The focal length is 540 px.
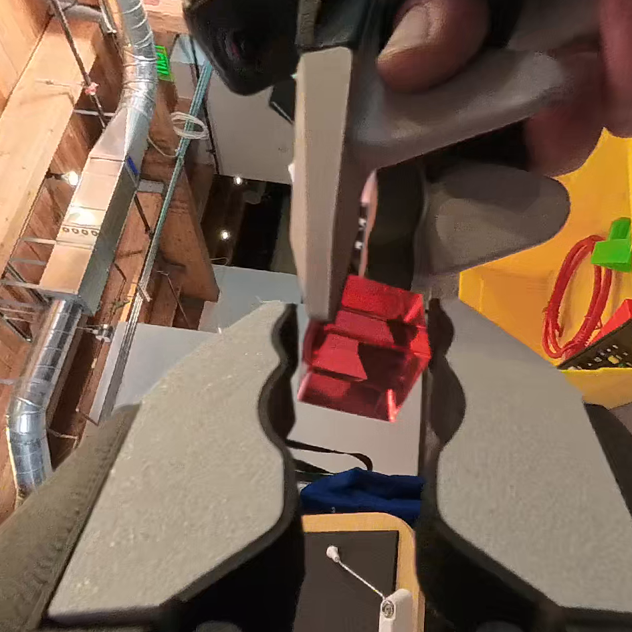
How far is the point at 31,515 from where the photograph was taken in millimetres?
75

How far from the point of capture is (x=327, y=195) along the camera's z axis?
0.393ft

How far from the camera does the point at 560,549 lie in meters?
0.064

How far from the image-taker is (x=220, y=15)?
218mm

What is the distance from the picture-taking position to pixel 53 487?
7.9cm

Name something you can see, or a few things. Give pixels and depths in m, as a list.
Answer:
- red cube [364,360]: 0.121 m

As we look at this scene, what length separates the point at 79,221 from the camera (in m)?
3.949

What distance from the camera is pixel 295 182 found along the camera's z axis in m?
0.130

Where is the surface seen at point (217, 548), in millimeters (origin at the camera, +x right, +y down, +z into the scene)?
(-12, 30, 68)

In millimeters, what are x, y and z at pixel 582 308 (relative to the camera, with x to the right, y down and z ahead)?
(269, -6, 516)

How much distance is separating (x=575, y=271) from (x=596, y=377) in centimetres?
25.7

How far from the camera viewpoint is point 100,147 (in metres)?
4.269
